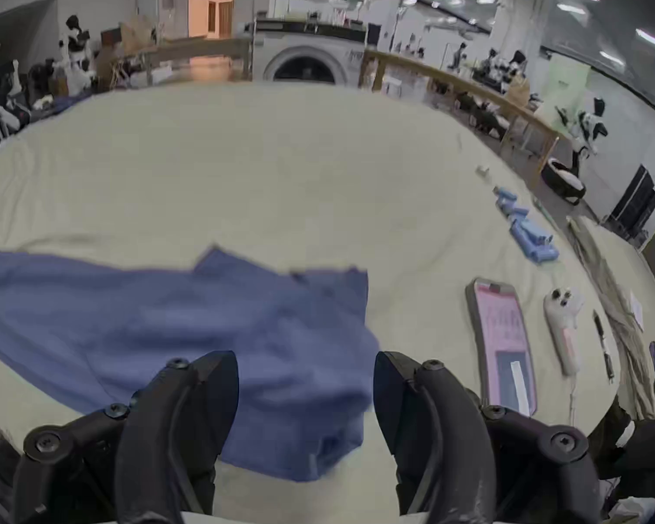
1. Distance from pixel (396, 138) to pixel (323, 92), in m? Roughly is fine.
Around 0.35 m.
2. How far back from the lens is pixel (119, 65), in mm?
Around 2100 mm.
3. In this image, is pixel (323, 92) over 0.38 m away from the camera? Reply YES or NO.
YES.
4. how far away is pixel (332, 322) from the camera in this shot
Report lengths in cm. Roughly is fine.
Around 20 cm.
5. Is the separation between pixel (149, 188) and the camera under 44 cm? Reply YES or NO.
YES.
